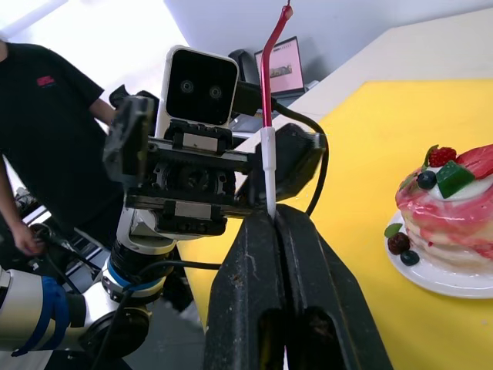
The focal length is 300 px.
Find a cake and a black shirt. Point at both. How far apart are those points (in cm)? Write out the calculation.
Cake: at (444, 200), depth ≈ 21.3 cm
Black shirt: at (51, 139), depth ≈ 94.4 cm
Difference across the image ≈ 77.2 cm
Depth difference = 94.4 - 21.3 = 73.1 cm
Distance = √(difference across the image² + depth difference²) = √(77.2² + 73.1²) = 106.3 cm
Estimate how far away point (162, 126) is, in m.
0.188
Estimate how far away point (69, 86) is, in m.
0.972
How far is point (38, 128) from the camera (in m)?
0.929
